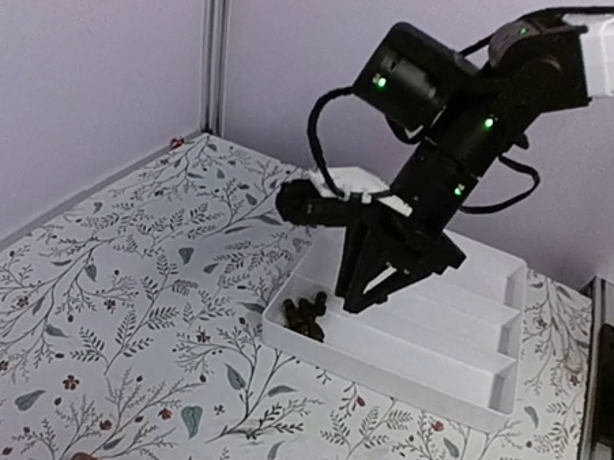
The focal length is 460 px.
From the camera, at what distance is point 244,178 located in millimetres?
706

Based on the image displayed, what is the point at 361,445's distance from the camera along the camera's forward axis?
383mm

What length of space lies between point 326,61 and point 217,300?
41.9cm

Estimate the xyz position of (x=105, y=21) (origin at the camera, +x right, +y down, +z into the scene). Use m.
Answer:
(-0.277, -0.294, 0.560)

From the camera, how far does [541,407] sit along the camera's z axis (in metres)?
0.433

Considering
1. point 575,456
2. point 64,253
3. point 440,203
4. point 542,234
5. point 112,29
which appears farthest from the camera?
point 542,234

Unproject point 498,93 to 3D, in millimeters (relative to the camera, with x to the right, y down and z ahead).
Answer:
(135, -98, 301)

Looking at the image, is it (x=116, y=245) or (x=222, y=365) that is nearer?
(x=222, y=365)

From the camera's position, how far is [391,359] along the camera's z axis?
0.465m

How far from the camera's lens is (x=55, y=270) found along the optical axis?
1.634 feet

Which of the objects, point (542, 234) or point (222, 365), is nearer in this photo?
point (222, 365)

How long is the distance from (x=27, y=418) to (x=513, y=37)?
51.0cm

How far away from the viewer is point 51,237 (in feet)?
1.776

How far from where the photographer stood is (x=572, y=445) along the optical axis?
39.5cm

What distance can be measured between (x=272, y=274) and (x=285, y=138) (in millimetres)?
340

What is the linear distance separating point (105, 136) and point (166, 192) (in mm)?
135

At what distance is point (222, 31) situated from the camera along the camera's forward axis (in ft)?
2.485

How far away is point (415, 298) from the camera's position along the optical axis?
0.542 meters

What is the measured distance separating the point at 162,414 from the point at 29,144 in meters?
0.397

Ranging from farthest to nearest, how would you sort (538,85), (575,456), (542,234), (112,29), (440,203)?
1. (542,234)
2. (112,29)
3. (575,456)
4. (440,203)
5. (538,85)

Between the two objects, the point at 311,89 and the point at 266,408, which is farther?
the point at 311,89

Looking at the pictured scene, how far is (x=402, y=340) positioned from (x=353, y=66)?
16.73 inches

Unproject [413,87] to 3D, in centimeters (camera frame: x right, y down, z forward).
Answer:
(7.7, -10.4, 32.3)
